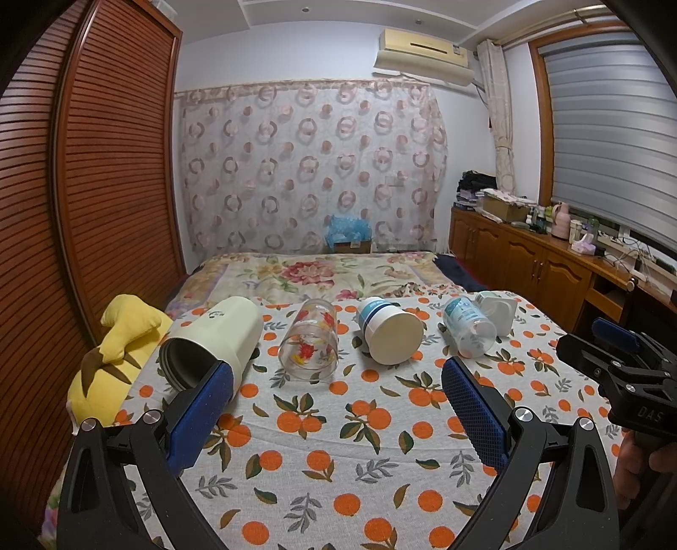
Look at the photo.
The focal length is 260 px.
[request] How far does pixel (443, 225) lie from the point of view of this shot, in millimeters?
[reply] Depth: 2250 mm.
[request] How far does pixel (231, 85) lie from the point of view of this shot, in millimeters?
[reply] Depth: 1542 mm.
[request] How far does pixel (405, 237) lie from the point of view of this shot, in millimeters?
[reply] Depth: 2208 mm.
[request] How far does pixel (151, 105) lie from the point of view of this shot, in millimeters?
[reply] Depth: 709 mm.
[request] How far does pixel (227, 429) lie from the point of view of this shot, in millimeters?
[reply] Depth: 214 mm.
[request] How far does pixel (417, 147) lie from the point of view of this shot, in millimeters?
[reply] Depth: 1921 mm.
